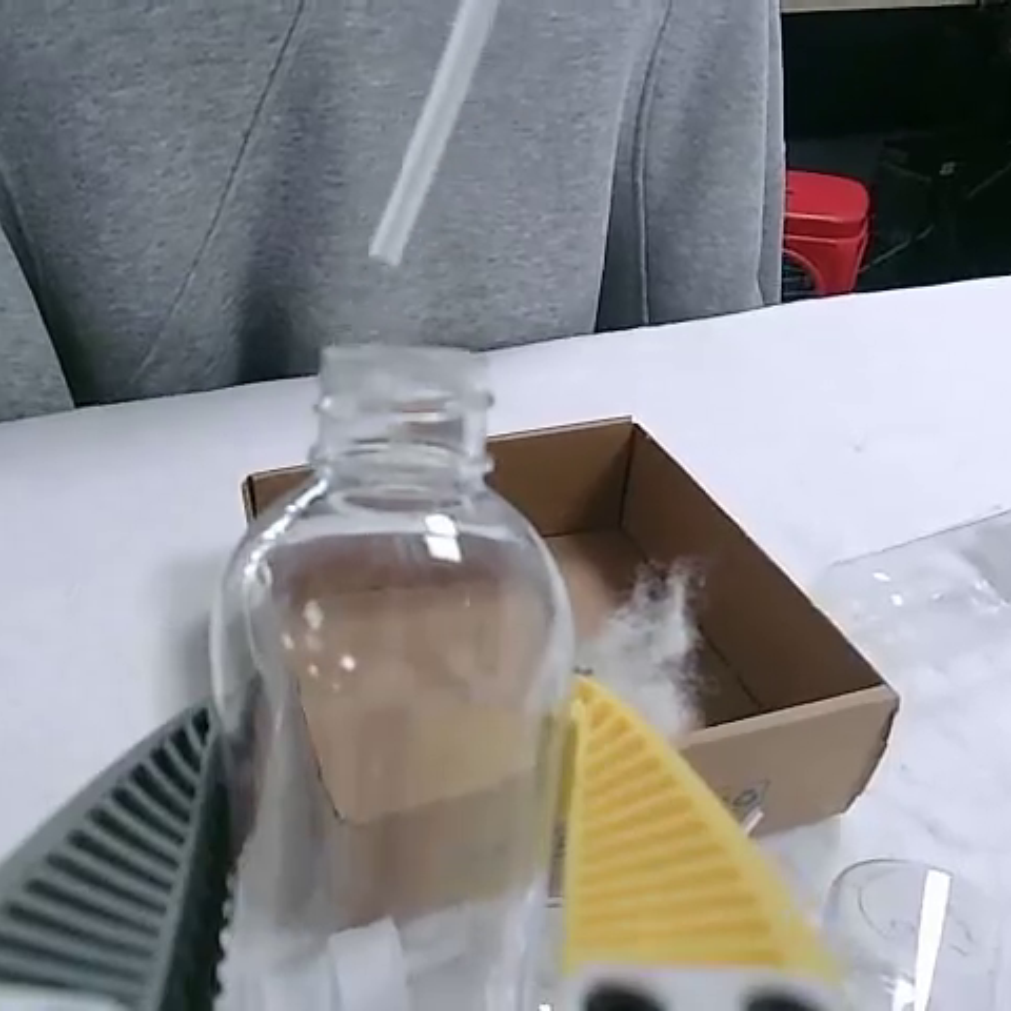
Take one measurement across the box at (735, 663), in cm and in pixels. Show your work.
Actual size ≈ 16.9 cm
Opposite edges: (533, 432), (854, 798)
Size in the image = √((854 - 533)² + (798 - 432)²) = 487 px
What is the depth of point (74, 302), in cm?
50.0
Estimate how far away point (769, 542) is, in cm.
39.3
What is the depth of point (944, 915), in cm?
26.8
